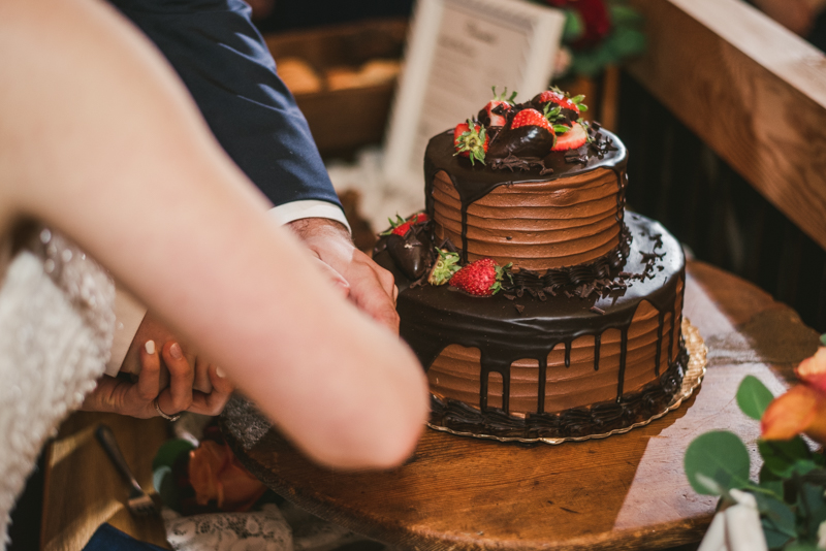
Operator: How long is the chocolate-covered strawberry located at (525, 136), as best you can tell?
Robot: Around 5.2 cm, longest side.
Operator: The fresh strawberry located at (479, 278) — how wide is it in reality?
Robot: About 2.8 cm.
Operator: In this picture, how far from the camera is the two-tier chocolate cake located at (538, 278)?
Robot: That's 85.1 cm.
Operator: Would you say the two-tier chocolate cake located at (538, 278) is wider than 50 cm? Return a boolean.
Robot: false
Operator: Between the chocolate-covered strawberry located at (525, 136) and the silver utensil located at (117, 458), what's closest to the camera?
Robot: The chocolate-covered strawberry is nearer the lens.
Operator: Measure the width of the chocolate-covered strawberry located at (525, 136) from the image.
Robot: About 3.5 cm.
